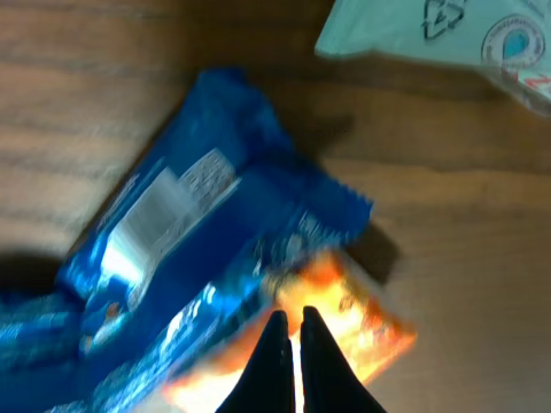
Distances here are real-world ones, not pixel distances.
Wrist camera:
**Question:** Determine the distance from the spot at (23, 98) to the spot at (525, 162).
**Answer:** Around 6.7 in.

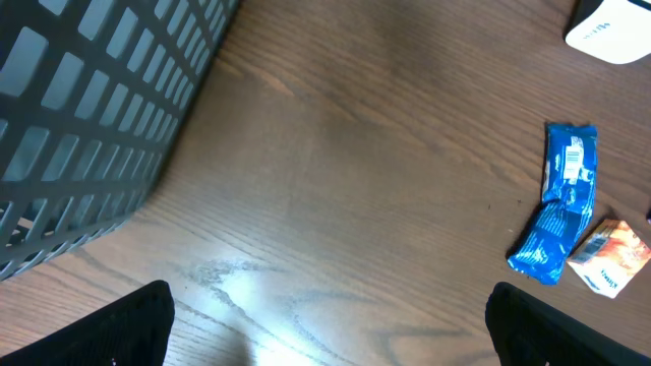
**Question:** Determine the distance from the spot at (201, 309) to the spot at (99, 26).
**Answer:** Around 11.3 in.

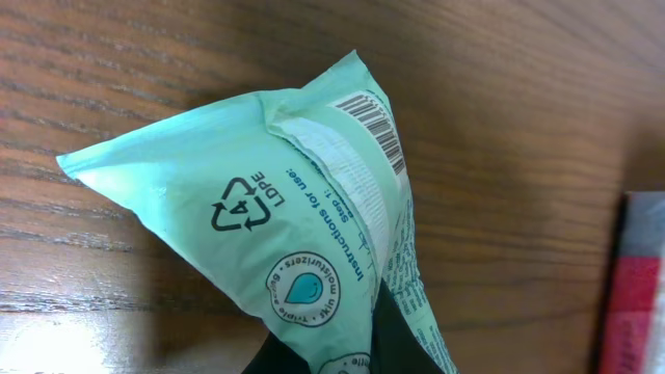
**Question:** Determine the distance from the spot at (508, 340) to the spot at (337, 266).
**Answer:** Around 4.8 in.

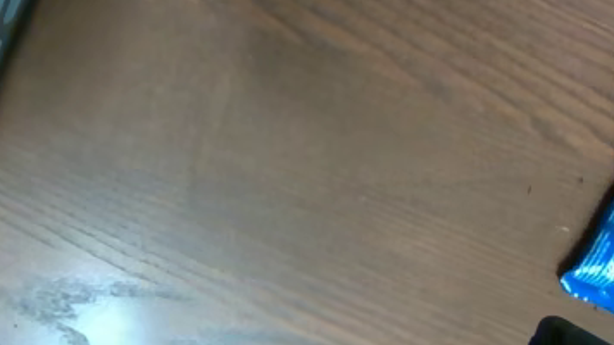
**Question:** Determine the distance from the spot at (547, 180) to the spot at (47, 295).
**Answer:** Around 13.5 in.

